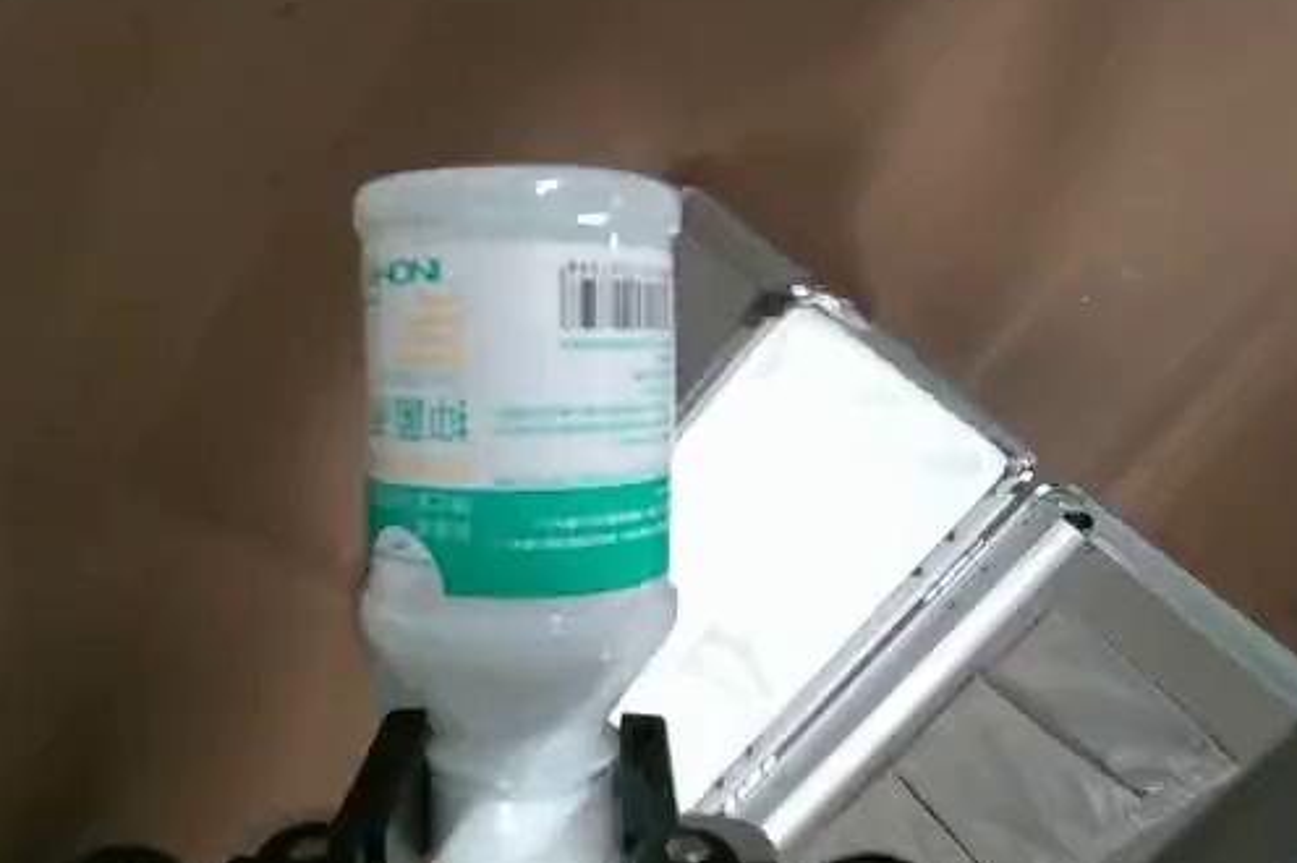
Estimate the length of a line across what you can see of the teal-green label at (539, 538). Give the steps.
Real span ~ 4.0 cm
Opposite edges: (372, 540), (668, 538)
Span in the image = sqrt((668 - 372)**2 + (540 - 538)**2) = 296 px
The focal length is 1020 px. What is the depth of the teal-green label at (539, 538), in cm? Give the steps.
Distance = focal length * real span / span in the image = 1020 * 4.0 / 296 = 13.8 cm
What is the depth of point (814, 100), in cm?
42.6
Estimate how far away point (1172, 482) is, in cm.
64.6
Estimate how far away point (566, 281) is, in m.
0.127
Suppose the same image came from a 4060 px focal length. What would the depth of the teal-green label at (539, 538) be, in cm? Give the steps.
Distance = focal length * real span / span in the image = 4060 * 4.0 / 296 = 54.9 cm
